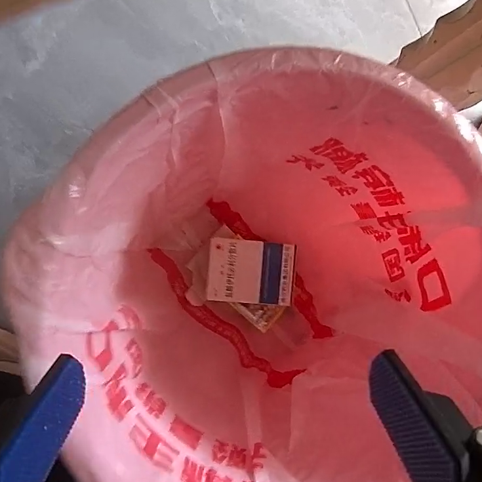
Suppose the pink-lined bin at 446,145 doesn't move. Would the white-and-blue box at 251,271 have to travel farther from the camera or closer to the camera to reach it?
=> closer
Which vertical direction in the frame gets the white-and-blue box at 251,271 over to the pink-lined bin at 446,145?
=> up
From this view, does the white-and-blue box at 251,271 appear narrower than 5.2 cm? True or false?
=> false
Pretend the robot grabs the white-and-blue box at 251,271 and brings it to the pink-lined bin at 446,145. Does the gripper carry it left or right in the frame?
=> right
